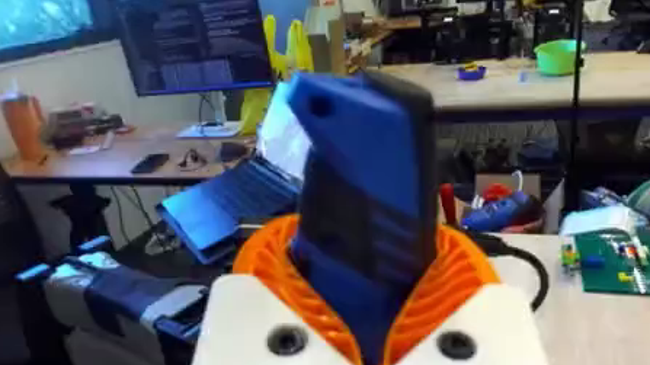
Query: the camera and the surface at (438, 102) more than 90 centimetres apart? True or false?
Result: True
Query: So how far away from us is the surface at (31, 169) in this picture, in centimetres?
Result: Roughly 196.0 centimetres
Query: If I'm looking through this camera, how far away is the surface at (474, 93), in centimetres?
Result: Roughly 220.3 centimetres
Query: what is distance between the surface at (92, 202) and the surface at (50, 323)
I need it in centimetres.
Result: Roughly 155.1 centimetres
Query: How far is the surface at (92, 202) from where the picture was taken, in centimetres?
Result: Roughly 198.2 centimetres
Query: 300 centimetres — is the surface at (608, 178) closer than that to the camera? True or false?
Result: True
